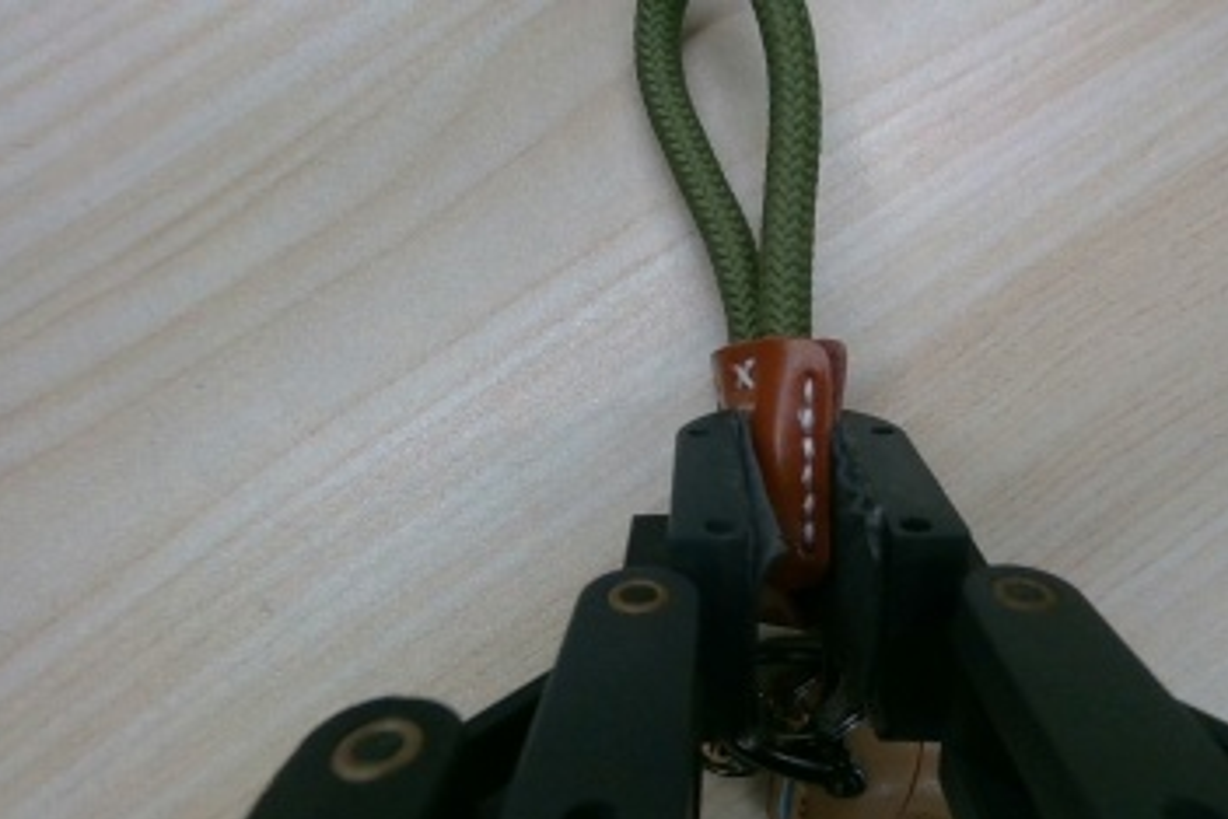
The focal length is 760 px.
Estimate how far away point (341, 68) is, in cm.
12.5
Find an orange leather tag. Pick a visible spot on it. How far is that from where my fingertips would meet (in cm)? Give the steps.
Where the fingertips would meet: pixel (789, 470), depth ≈ 11.4 cm
Orange leather tag: pixel (778, 376), depth ≈ 8.9 cm
Forward = object depth - fingertip depth = 8.9 - 11.4 = -2.5 cm
Right of the fingertips ≈ -0.3 cm
Down from the fingertips ≈ -1.3 cm
Distance = √(forward² + right² + down²) = √((-2.5)² + (-0.3)² + (-1.3)²) = 2.8 cm
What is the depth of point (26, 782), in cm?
11.6
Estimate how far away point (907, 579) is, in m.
0.074
